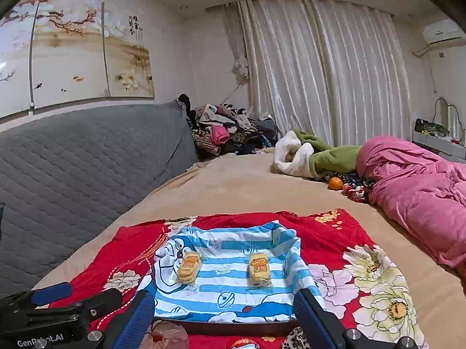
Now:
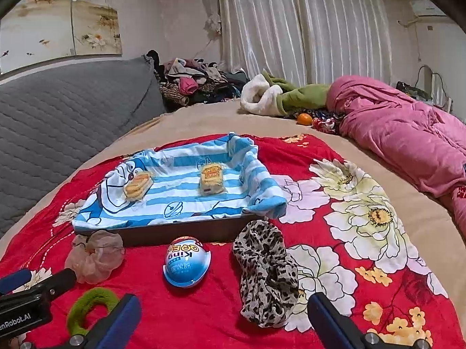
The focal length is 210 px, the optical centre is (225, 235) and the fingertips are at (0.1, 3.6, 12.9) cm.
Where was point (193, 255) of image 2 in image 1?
out of view
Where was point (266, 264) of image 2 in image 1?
out of view
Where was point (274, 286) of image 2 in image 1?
out of view
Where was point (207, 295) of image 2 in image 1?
out of view
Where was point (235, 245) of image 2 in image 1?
[284, 346]
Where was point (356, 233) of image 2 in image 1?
[376, 328]
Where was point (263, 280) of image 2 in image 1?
out of view
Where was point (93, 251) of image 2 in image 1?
[160, 340]
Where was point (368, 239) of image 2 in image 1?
[385, 333]
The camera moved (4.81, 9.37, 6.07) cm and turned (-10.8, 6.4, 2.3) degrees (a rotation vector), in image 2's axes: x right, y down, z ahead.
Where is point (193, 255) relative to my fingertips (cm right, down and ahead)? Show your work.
Match in image 1: out of view, so can't triangulate
Depth by eye ≈ 21.2 cm
Right of the camera = (x − centre x) × depth / focal length = (193 − 225) × 21.2 / 210 = -3.2 cm
Down from the camera = (y − centre y) × depth / focal length = (255 − 235) × 21.2 / 210 = 2.0 cm
From the fingertips = (right, down, depth) − fingertips = (-3.2, 2.0, 21.2) − (0.1, 3.6, 12.9) = (-3.3, -1.6, 8.3) cm
If I closed now, would that point be between the fingertips? no
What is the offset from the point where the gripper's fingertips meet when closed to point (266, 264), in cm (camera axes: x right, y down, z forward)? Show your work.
Match in image 1: out of view, so can't triangulate
Depth by eye ≈ 20.7 cm
Right of the camera = (x − centre x) × depth / focal length = (266 − 225) × 20.7 / 210 = 4.0 cm
Down from the camera = (y − centre y) × depth / focal length = (264 − 235) × 20.7 / 210 = 2.9 cm
From the fingertips = (right, down, depth) − fingertips = (4.0, 2.9, 20.7) − (0.1, 3.6, 12.9) = (3.9, -0.7, 7.8) cm
If I closed now, would that point be between the fingertips? no
